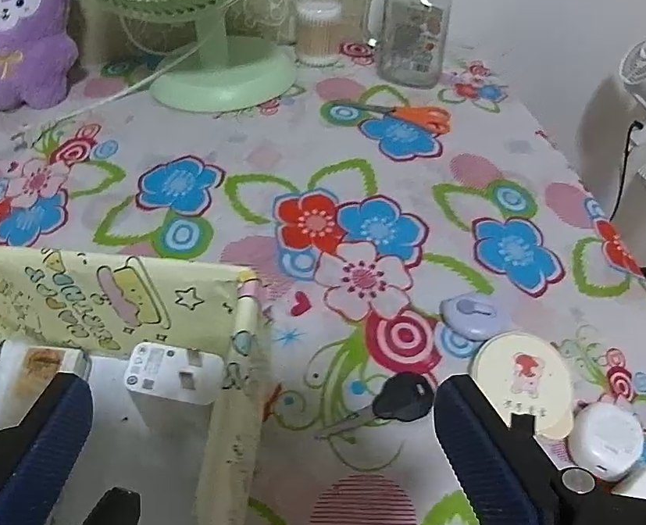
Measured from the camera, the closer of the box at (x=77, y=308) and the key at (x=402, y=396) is the box.
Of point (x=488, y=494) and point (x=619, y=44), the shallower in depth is point (x=488, y=494).
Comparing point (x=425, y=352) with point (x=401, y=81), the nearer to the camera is point (x=425, y=352).
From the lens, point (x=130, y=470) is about 234 mm away.
